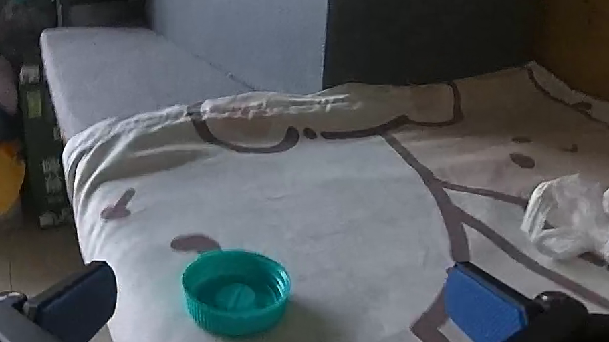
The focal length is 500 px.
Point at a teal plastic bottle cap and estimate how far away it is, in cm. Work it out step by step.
Position in the image: (235, 290)
Endpoints: (184, 293), (289, 293)
Size in the image = 289 - 184 = 105 px
Physical size: about 4.9 cm
Distance from the camera = focal length * physical size / size in the image = 500 * 4.9 / 105 = 23.3 cm
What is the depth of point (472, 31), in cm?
55.4
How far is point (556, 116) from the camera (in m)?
0.532
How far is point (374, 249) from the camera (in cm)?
28.1
